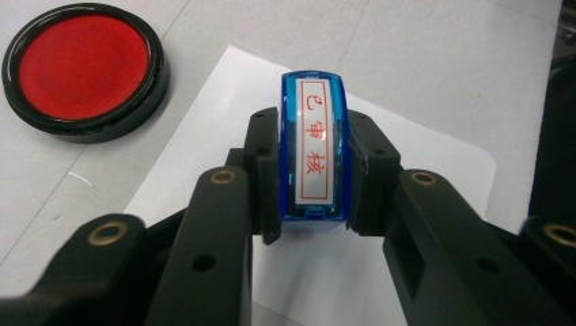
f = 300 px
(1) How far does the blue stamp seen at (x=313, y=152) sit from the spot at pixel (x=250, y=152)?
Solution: Approx. 0.9 inches.
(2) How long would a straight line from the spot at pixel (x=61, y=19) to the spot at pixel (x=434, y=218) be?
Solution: Approx. 7.0 inches.
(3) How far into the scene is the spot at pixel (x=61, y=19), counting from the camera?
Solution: Approx. 5.5 inches.
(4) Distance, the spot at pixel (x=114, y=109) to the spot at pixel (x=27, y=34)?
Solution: Approx. 2.3 inches.
